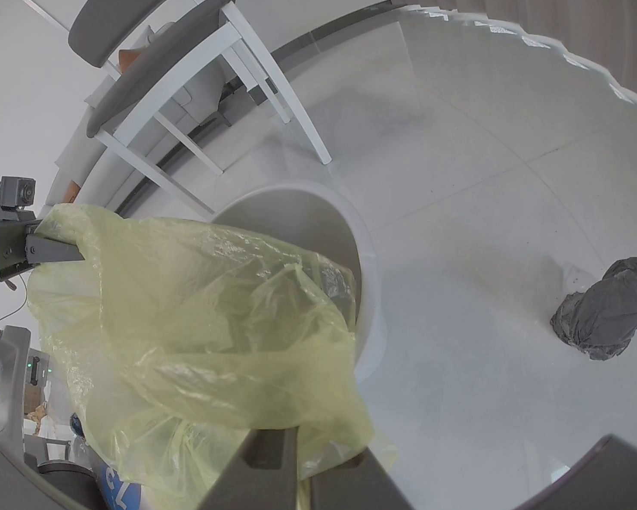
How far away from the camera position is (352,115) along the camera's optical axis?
63.2 centimetres

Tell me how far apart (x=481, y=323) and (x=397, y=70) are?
0.865 meters

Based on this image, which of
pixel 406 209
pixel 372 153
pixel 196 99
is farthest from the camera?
pixel 196 99

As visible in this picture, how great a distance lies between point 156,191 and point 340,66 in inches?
51.54

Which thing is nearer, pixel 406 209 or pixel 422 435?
pixel 422 435

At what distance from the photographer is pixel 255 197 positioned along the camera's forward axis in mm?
225

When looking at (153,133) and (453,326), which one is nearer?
(453,326)

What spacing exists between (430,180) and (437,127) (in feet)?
0.594

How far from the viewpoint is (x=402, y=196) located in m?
0.431

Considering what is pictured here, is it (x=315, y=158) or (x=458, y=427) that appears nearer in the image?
(x=458, y=427)

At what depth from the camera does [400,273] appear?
1.200ft

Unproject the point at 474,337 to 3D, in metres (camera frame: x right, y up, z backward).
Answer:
(0.227, -0.114, -0.274)

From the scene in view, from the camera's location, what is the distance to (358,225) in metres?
0.151

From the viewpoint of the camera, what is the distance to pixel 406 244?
0.383 m

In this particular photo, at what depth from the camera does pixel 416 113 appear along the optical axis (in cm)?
52.1

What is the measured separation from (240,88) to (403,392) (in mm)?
2066

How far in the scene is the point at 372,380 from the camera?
1.014ft

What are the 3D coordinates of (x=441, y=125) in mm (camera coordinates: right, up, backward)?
(303, 315, -467)

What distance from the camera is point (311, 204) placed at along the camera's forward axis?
0.200m

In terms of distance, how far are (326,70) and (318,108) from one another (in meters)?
0.409

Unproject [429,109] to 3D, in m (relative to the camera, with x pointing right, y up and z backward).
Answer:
(0.300, 0.389, -0.509)

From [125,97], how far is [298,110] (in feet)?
1.152

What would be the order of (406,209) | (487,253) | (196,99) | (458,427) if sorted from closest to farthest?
(458,427) < (487,253) < (406,209) < (196,99)
